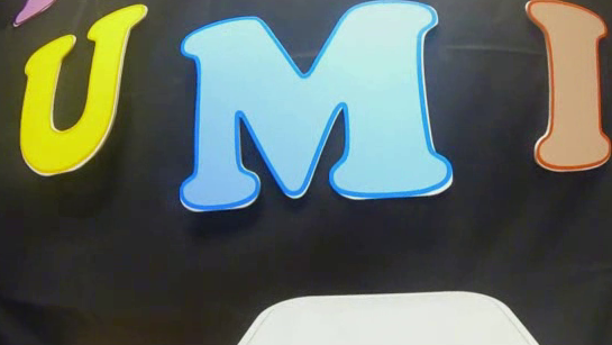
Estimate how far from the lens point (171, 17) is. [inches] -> Around 18.9 in.
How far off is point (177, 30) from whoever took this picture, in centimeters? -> Depth: 47.7 cm.
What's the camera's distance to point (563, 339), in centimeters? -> Maybe 40.1 cm.
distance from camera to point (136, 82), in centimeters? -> 48.1 cm or so.
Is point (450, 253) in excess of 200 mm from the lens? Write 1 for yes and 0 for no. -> 1
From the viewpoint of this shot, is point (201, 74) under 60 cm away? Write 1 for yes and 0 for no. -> 1
